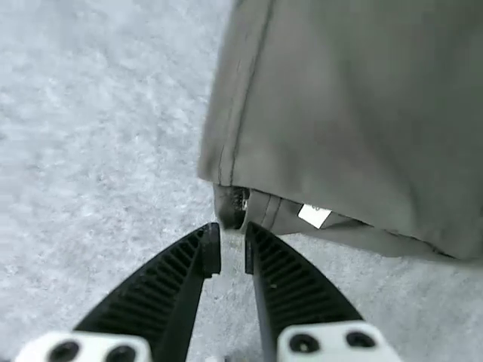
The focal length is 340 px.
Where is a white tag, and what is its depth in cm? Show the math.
Pixel: (314, 215)
Edge pixels: (308, 223), (317, 207)
Apparent span = √((317 - 308)² + (223 - 207)²) = 18 px
Actual span ≈ 1.1 cm
Depth = focal length × actual span / apparent span = 340 × 1.1 / 18 = 20.8 cm
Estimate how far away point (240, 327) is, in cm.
24.7
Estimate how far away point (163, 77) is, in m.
0.173
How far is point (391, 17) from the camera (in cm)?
16.4
